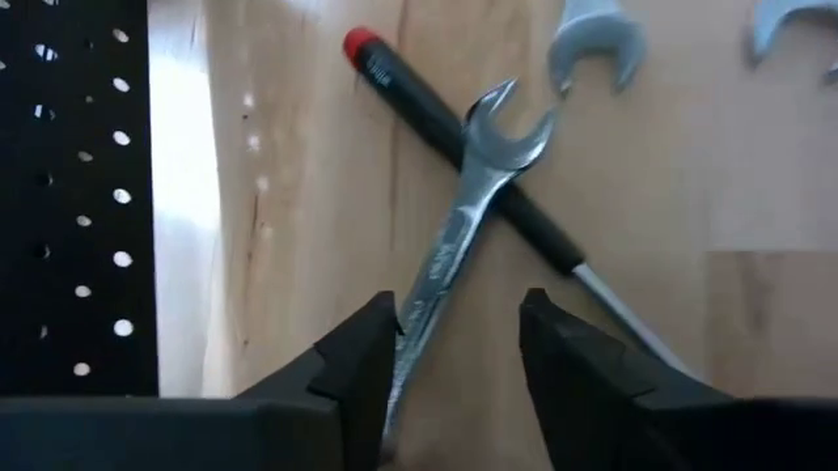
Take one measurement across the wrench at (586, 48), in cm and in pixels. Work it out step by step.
Physical size ≈ 2.6 cm
Opposite edges: (550, 48), (644, 48)
Apparent size = 644 - 550 = 94 px
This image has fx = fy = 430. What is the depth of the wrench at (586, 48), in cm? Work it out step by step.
Depth = focal length * physical size / apparent size = 430 * 2.6 / 94 = 11.9 cm
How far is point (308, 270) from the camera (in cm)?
15.7
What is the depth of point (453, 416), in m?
0.12
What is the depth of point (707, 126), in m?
0.11
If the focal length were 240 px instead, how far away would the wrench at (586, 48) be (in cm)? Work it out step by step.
Depth = focal length * physical size / apparent size = 240 * 2.6 / 94 = 6.6 cm
